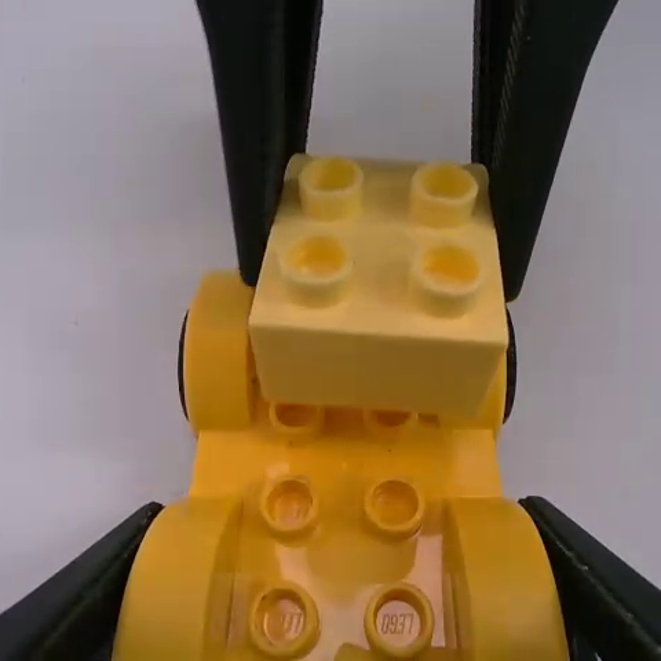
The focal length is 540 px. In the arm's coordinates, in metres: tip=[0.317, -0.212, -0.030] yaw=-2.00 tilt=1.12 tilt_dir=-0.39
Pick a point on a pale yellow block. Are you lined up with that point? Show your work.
Pale yellow block: at (378, 313)
Going straight down, the gripper lands at: (347, 530)
Error right in the image: about 0.007 m
Error up in the image: about 0.013 m
Image right, in the arm's axes = (cos(yaw), sin(yaw)) = (cos(-2.00), sin(-2.00)) = (-0.416, -0.909)
Image up, in the arm's axes = (-sin(yaw), cos(yaw)) = (0.909, -0.416)
Move = error right * image right + error up * image up = 0.007 * (-0.416, -0.909) + 0.013 * (0.909, -0.416) = (0.009, -0.012) m
Goal = tip + move = (0.317, -0.212) + (0.009, -0.012) = (0.326, -0.224) m
Distance to move = sqrt(0.009^2 + (-0.012)^2) = 0.015 m
Lined up (within 0.02 m)? 0.015 < 0.02, so yes
